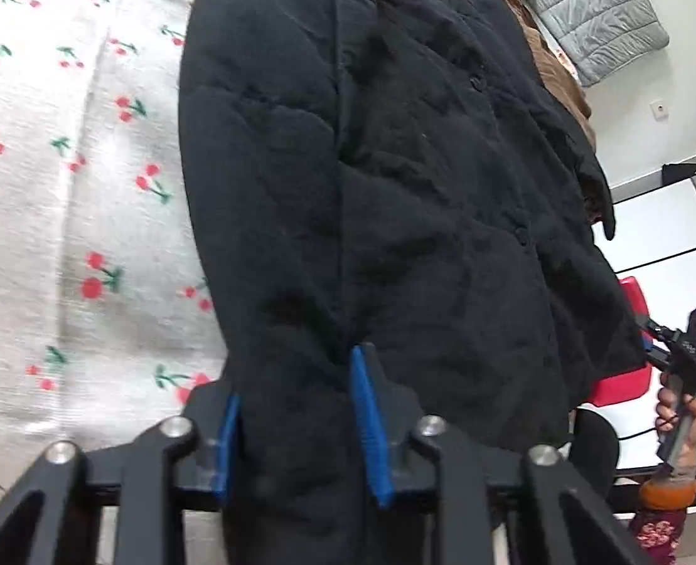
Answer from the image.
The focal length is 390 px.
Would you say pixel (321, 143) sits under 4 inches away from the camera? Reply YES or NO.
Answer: NO
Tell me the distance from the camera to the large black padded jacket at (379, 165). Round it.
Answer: 6 inches
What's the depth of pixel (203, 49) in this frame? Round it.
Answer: 4 inches
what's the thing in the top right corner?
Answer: grey quilted fabric item
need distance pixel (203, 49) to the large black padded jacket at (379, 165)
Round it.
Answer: 3 inches
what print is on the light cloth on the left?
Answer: red cherries with green leaves
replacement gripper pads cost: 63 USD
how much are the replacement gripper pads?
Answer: The replacement gripper pads cost 63 USD.
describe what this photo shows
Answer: A gripper with blue pads is at a black garment lying on a cherry-print cloth, with a person's hand holding a similar device at the right edge.
